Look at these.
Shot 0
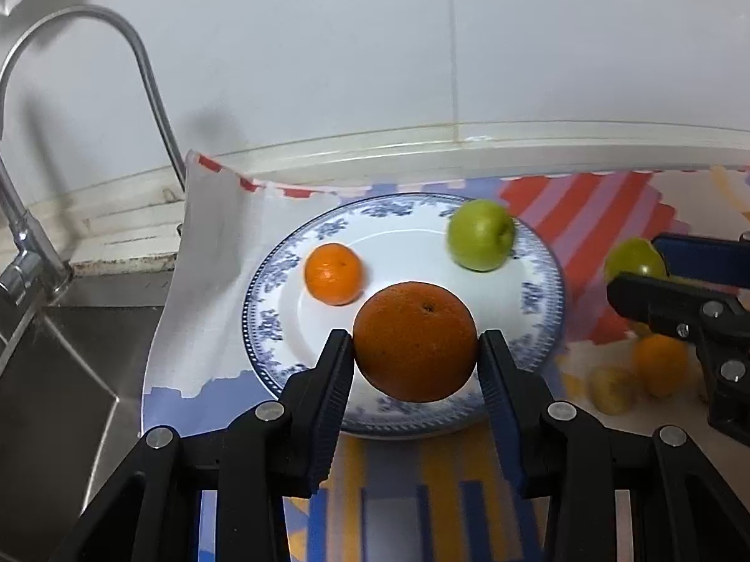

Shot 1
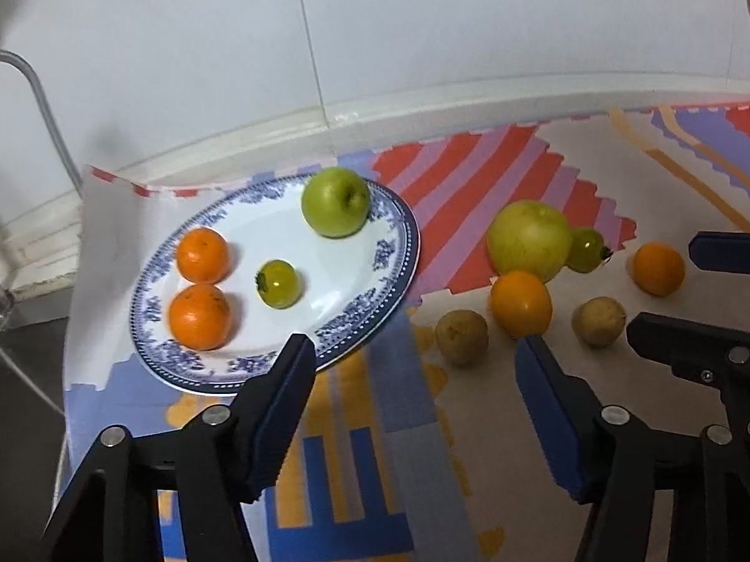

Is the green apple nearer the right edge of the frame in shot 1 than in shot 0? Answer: no
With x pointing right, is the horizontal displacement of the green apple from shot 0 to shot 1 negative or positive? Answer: negative
